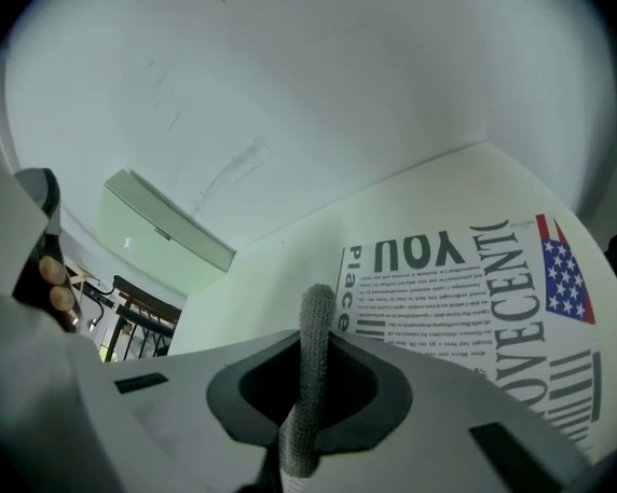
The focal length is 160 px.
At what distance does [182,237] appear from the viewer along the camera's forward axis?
302 mm

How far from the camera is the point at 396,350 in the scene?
0.070m

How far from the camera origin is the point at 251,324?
226 millimetres

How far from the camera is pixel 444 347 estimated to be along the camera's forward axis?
61mm

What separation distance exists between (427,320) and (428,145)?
0.222m

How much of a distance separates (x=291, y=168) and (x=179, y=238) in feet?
0.897

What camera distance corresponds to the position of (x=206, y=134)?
188 mm

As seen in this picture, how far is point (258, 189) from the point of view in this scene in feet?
0.838

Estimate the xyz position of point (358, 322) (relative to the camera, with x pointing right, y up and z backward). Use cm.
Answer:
(3.3, -5.1, -10.0)

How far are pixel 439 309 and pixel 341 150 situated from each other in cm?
20.7

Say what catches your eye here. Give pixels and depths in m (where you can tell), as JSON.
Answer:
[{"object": "limp cloth", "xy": [315, 315], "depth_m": 0.091}, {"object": "book", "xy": [475, 304]}]

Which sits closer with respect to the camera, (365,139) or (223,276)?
(365,139)

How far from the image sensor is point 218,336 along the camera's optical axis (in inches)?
10.36

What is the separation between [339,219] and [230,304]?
0.254 m

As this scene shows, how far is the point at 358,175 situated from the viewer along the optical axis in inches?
8.70

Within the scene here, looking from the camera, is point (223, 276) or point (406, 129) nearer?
point (406, 129)

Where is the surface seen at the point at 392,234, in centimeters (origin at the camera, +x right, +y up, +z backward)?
(9.1, 1.4, -16.7)

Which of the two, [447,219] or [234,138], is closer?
[447,219]
